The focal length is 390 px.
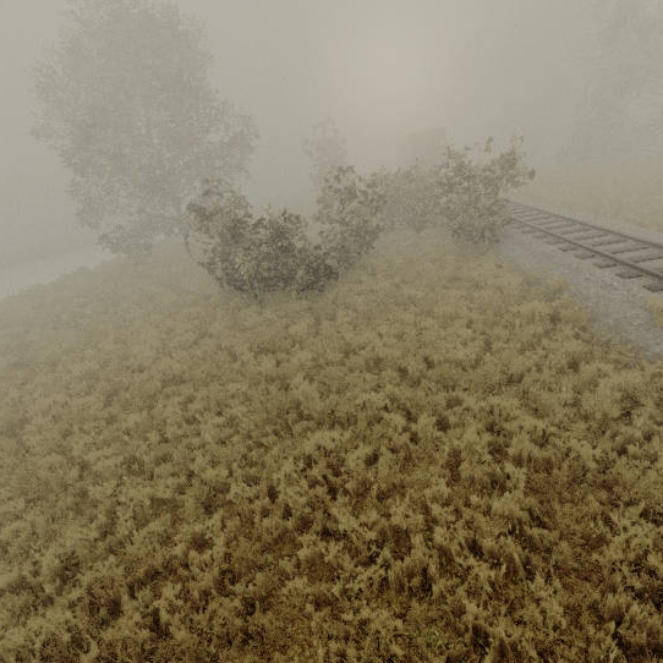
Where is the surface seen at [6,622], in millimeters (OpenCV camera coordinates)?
(-3933, 3515, 4913)

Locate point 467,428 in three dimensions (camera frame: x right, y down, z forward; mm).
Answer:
(2125, 1499, 6081)

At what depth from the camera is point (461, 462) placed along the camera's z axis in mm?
6113

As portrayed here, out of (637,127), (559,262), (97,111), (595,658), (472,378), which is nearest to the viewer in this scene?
(595,658)

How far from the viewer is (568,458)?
19.2ft

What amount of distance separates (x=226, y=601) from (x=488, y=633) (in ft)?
9.30

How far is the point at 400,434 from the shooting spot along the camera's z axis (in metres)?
7.28

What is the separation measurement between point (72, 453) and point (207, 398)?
2.81 m

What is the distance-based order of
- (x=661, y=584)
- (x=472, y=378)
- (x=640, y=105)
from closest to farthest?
(x=661, y=584)
(x=472, y=378)
(x=640, y=105)

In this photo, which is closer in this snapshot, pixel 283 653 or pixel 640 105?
pixel 283 653

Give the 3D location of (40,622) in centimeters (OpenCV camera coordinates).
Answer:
(-338, 338, 472)

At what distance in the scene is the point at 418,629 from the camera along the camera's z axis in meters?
4.43

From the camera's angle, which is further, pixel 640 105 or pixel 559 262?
pixel 640 105

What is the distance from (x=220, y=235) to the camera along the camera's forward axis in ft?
50.0

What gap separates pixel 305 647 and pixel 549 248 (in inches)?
533

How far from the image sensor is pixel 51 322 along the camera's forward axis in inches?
715

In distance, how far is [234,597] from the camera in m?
4.80

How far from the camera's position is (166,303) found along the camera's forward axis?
17.1 metres

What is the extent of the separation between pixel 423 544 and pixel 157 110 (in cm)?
2453

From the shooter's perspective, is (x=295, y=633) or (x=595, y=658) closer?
(x=595, y=658)

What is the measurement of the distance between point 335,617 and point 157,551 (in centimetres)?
279
